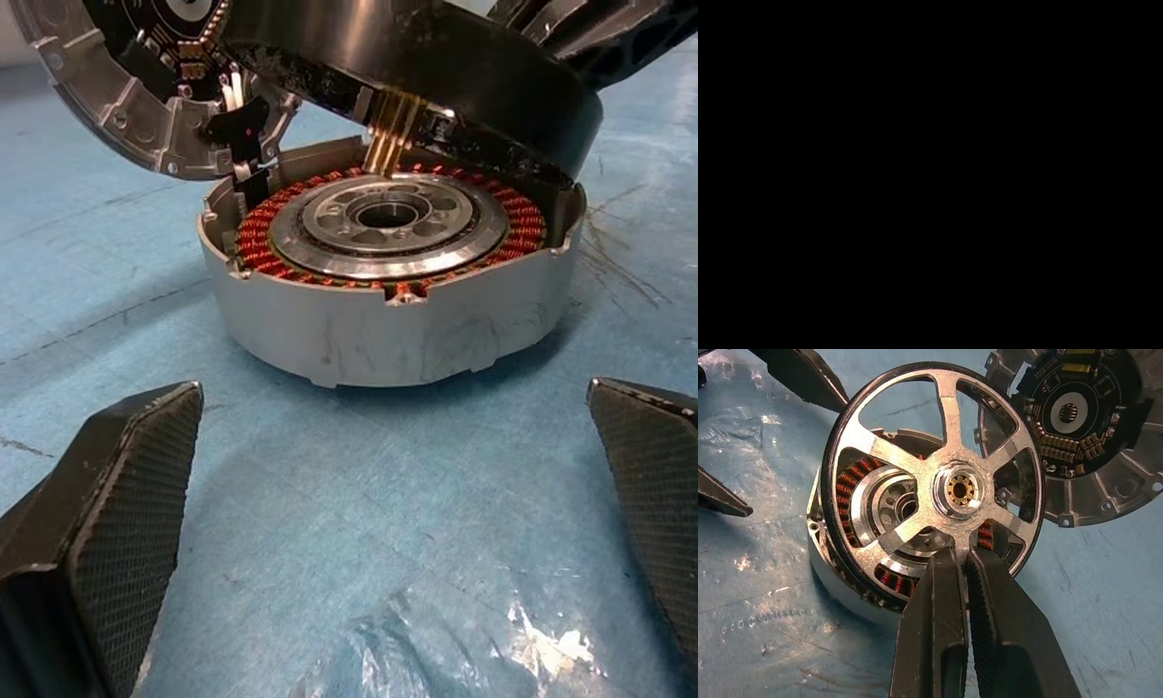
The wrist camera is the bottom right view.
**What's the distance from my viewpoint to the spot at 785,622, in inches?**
Roughly 4.8 inches from the viewpoint.

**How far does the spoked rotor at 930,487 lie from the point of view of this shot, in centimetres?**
I'd estimate 9.5 centimetres.

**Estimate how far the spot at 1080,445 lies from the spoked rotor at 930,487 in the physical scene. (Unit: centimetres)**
approx 6.8 centimetres

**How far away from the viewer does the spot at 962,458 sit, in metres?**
Close to 0.097 metres.

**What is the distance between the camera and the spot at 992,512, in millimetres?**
Approximately 102 millimetres.

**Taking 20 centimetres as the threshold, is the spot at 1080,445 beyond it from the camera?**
no

